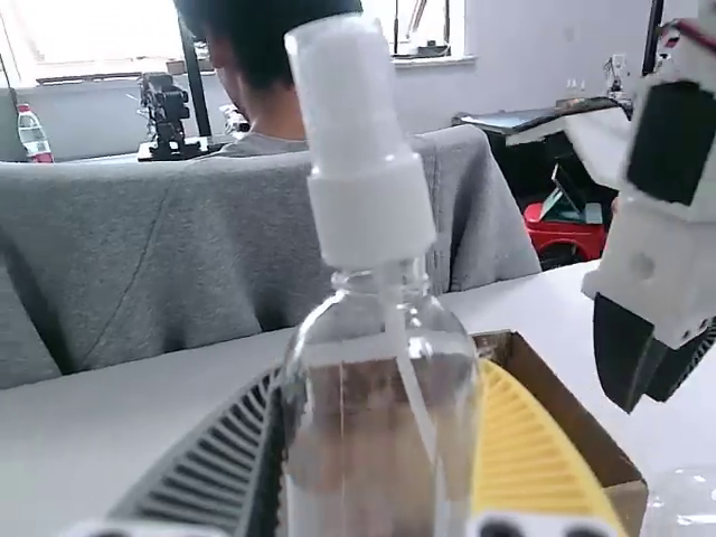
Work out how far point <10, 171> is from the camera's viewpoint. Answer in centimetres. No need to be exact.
39 centimetres

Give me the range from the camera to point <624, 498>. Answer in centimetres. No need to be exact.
24 centimetres

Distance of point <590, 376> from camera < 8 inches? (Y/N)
N

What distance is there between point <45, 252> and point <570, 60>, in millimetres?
2670 millimetres

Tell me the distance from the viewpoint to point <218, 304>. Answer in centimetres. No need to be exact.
46 centimetres

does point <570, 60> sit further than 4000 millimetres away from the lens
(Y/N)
N

